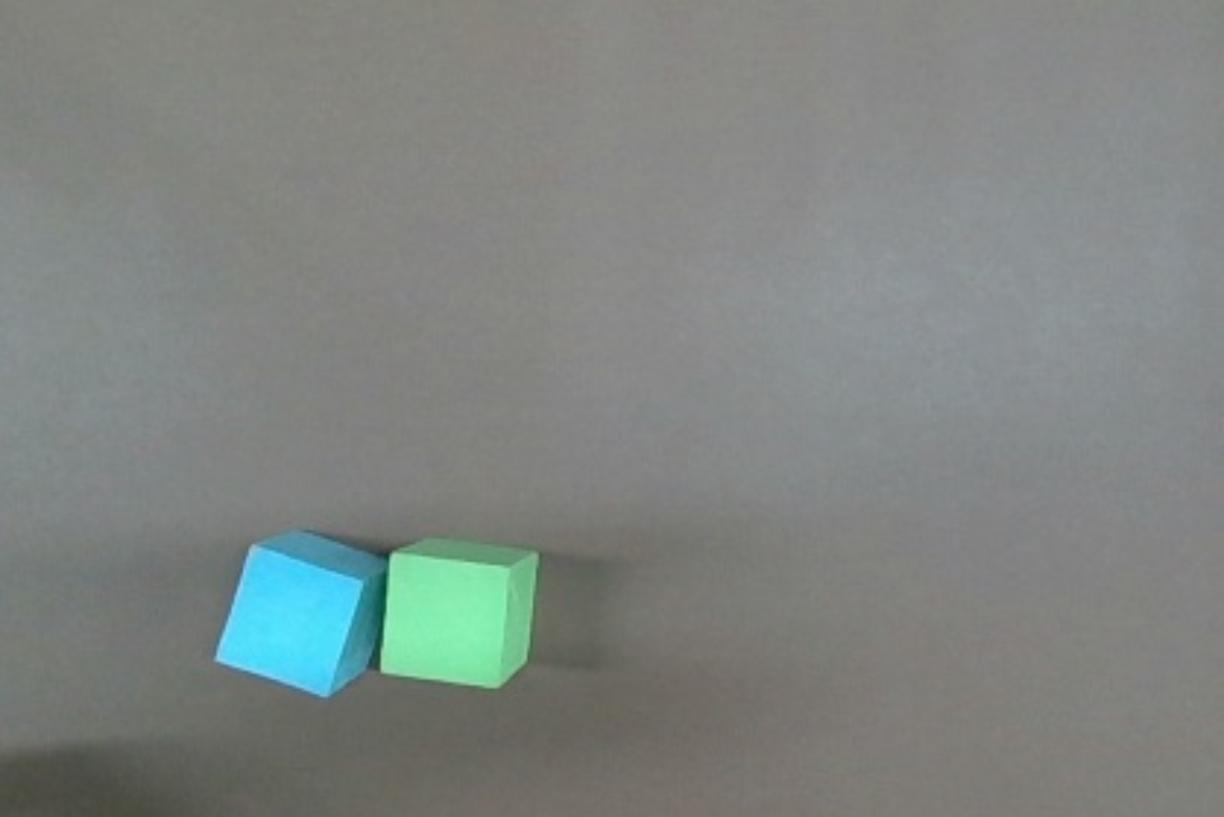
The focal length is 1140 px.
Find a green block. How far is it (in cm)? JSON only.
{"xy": [461, 598], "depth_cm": 54.7}
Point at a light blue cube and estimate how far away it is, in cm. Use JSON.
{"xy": [311, 592], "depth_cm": 54.9}
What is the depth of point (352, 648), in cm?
56.1
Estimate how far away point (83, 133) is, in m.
0.593
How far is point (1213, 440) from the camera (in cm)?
60.4
